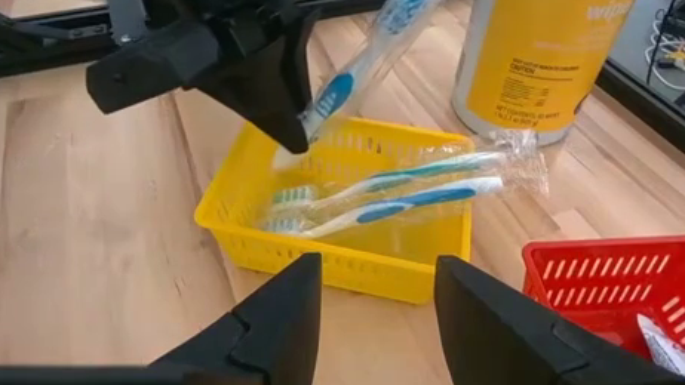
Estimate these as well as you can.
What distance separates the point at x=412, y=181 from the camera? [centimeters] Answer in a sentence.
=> The point at x=412, y=181 is at a depth of 29.6 centimeters.
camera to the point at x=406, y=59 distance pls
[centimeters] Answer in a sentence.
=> The distance from the camera to the point at x=406, y=59 is 49.4 centimeters.
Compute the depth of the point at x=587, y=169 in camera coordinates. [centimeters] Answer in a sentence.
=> From the viewpoint of this photo, the point at x=587, y=169 is 39.5 centimeters away.
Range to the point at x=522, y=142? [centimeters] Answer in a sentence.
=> From the lens, the point at x=522, y=142 is about 28.1 centimeters away.
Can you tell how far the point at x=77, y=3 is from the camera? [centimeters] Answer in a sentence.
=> Seen from the camera, the point at x=77, y=3 lies at a depth of 54.3 centimeters.
